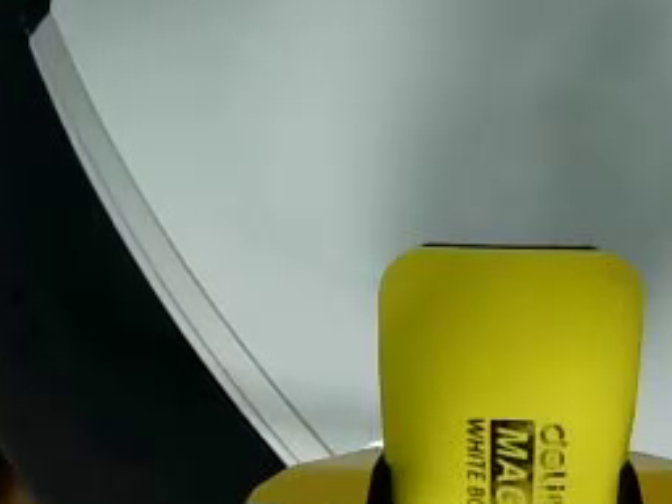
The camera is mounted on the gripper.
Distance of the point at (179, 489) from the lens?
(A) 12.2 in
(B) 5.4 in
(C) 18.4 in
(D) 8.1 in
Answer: D
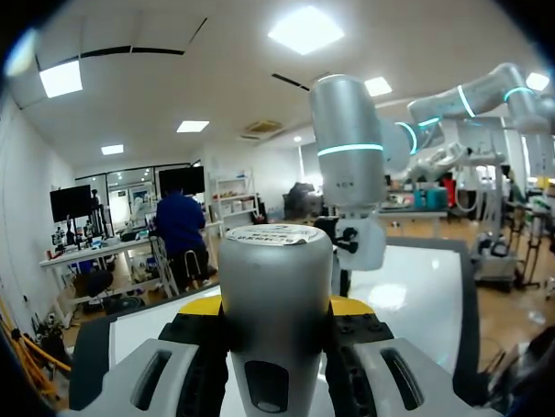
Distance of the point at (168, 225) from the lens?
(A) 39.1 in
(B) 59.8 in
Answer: B
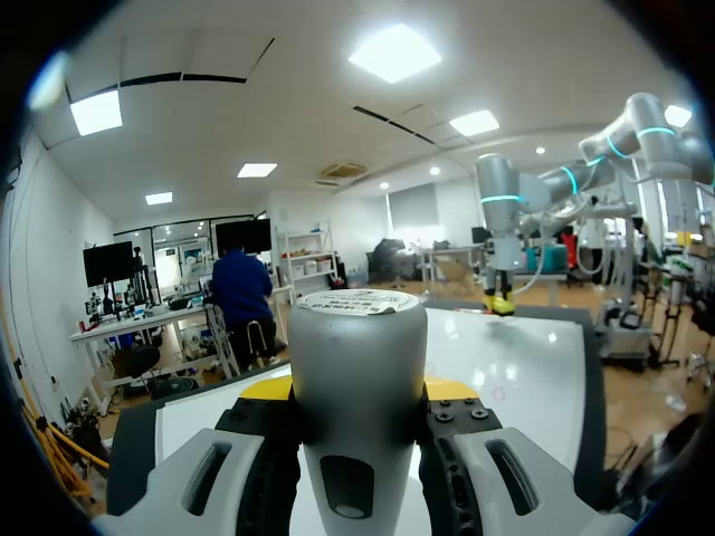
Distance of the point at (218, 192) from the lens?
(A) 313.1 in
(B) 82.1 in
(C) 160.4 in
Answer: C
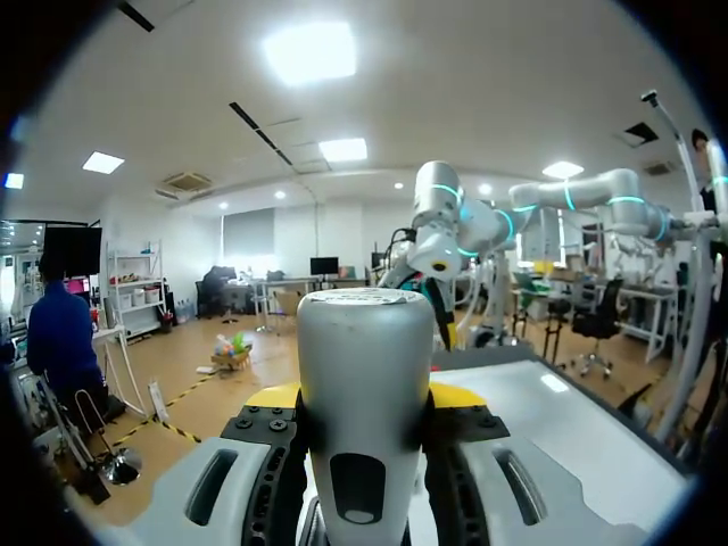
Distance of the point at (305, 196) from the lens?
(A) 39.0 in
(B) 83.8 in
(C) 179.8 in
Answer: C
